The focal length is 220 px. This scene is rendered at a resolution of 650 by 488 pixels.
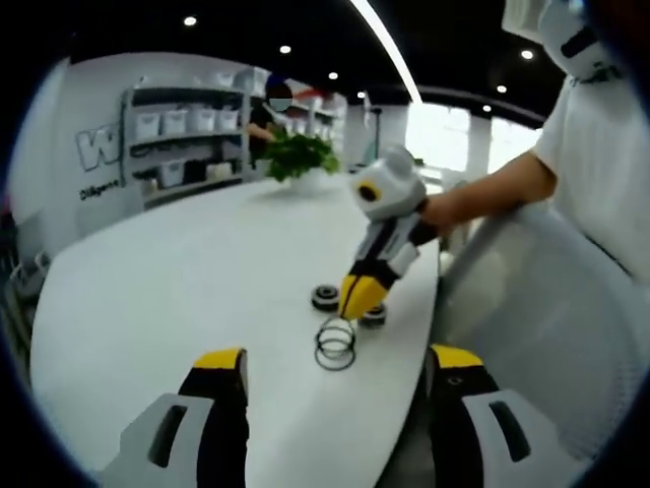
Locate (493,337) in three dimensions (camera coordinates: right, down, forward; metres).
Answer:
(0.188, 0.102, 0.184)

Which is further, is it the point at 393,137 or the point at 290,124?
the point at 393,137

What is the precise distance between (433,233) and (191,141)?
278.7 centimetres

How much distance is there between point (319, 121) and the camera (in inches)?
141.68

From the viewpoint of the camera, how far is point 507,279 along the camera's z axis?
21.2 cm

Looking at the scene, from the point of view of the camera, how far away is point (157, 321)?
222 millimetres

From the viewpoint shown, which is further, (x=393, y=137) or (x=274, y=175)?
(x=393, y=137)

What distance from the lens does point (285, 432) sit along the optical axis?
133 mm

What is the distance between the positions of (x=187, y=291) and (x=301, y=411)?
0.266 metres

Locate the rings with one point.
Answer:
(335,345)

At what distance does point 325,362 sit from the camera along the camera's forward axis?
0.687ft

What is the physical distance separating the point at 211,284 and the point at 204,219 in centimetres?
41.4

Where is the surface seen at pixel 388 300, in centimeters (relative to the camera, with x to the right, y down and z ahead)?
(8.4, 7.6, 30.9)

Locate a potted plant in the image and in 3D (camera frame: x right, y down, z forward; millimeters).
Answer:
(300, 157), at (-131, -379, 824)

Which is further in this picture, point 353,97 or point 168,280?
point 353,97

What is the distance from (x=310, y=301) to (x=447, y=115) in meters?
5.461

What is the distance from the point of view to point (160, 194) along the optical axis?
1.554 meters

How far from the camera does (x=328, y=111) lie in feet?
12.030

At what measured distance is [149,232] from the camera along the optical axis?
1.715 ft
